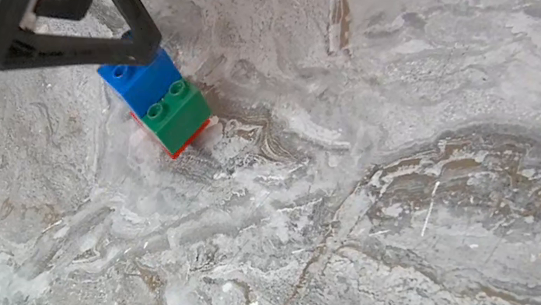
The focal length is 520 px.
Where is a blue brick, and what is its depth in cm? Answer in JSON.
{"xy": [141, 85], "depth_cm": 27.5}
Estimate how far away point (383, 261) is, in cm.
23.5
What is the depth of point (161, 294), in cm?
28.0
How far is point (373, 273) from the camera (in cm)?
23.5
